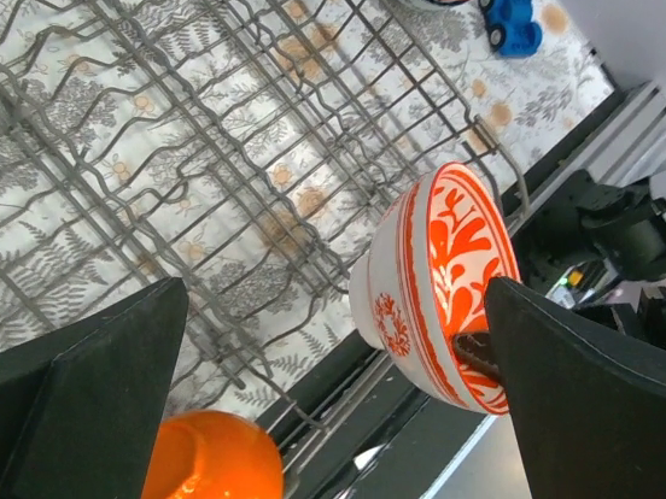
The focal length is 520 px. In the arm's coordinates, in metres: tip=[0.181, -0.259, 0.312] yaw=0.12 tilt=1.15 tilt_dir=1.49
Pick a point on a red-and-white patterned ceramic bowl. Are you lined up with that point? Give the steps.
Red-and-white patterned ceramic bowl: at (416, 283)
Spot straight below the gripper: (187, 320)
Error right in the picture ≈ 0.051 m
Error up in the picture ≈ 0.006 m
Picture right, in the arm's axes = (cos(yaw), sin(yaw)) = (cos(0.12), sin(0.12)) = (0.993, 0.120)
Picture up, in the arm's axes = (-sin(yaw), cos(yaw)) = (-0.120, 0.993)
Move = error right × picture right + error up × picture up = 0.051 × (0.993, 0.120) + 0.006 × (-0.120, 0.993) = (0.050, 0.012) m
Goal = tip + move = (0.181, -0.259) + (0.050, 0.012) = (0.231, -0.247) m
Length of the move = √(0.050² + 0.012²) = 0.051 m
Lined up (within 0.02 m)? 0.051 ≥ 0.02, so no
